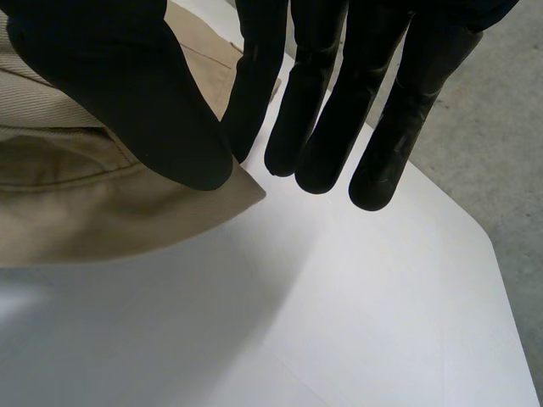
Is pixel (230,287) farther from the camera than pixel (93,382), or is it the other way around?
pixel (230,287)

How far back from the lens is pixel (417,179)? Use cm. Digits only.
57.2

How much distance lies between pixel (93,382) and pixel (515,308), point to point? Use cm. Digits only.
78.2

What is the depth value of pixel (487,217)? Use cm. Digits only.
61.6

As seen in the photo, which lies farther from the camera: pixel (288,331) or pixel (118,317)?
pixel (288,331)

